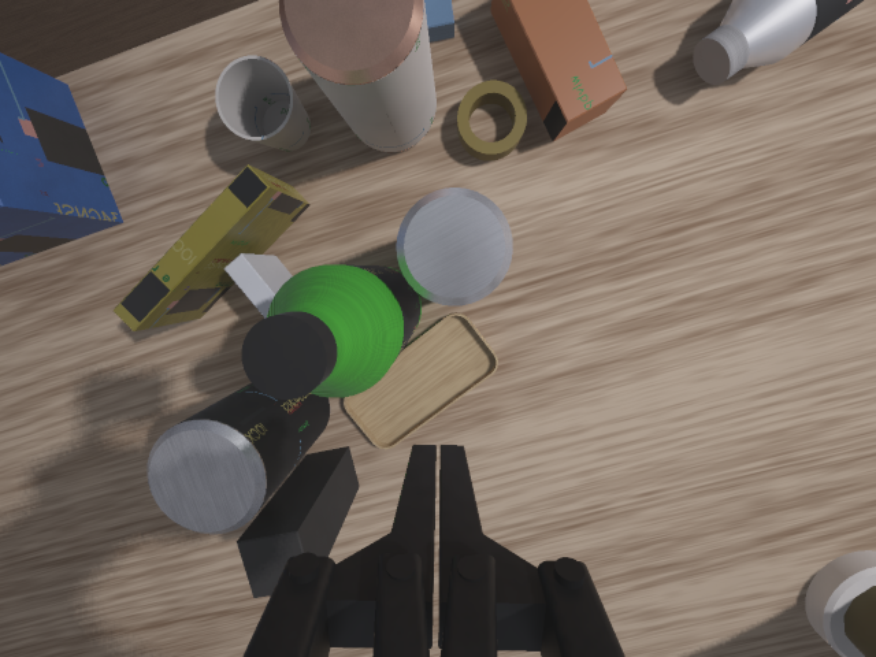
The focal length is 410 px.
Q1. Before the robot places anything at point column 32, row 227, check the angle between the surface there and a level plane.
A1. 90°

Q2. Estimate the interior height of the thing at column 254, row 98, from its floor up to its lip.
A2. 5 cm

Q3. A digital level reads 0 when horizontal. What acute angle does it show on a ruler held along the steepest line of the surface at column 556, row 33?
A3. 0°

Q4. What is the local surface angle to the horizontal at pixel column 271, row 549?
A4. 0°

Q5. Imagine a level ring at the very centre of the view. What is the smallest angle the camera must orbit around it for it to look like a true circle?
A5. 9°

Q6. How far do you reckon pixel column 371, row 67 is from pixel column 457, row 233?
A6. 8 cm

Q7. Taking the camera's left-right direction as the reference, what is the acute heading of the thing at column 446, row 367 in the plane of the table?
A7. 38°

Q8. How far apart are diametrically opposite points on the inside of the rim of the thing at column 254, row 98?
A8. 5 cm

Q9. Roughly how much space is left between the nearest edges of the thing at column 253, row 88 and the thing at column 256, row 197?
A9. 2 cm

